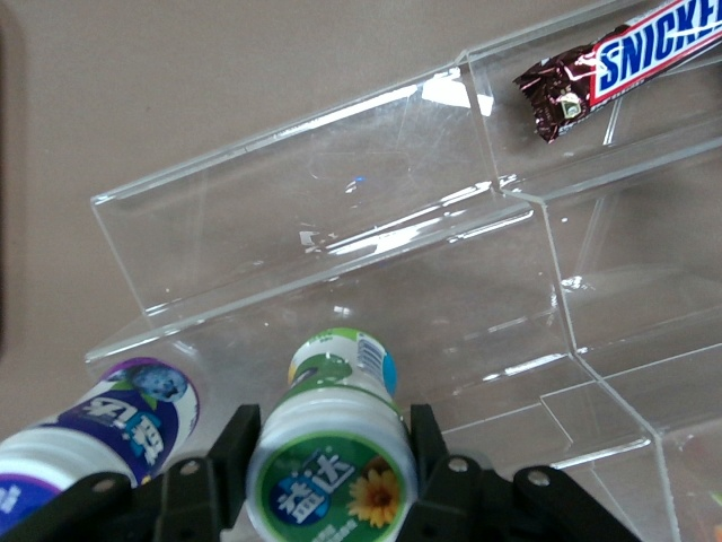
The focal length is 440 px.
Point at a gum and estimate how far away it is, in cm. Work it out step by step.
Position in the image: (329, 475)
Edges: (260, 435), (406, 435)
Apparent span = 406 - 260 = 146 px
Physical span ≈ 4.6 cm
Distance = focal length × physical span / apparent span = 440 × 4.6 / 146 = 13.9 cm
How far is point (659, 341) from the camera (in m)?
0.296
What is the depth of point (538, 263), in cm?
28.9
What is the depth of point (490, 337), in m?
0.299
